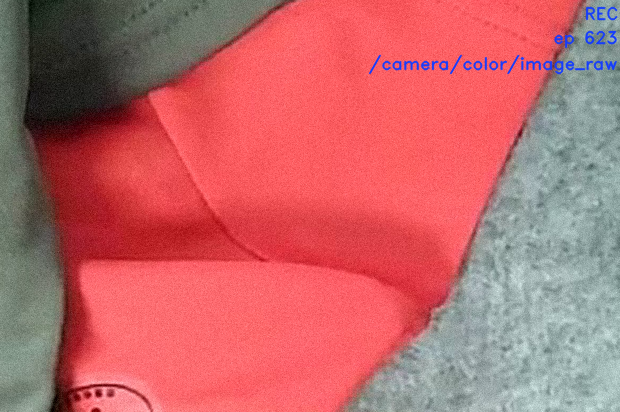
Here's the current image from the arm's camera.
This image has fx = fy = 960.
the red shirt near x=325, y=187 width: 0.082 m
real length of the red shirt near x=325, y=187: 0.135 m
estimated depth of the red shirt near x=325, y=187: 0.238 m
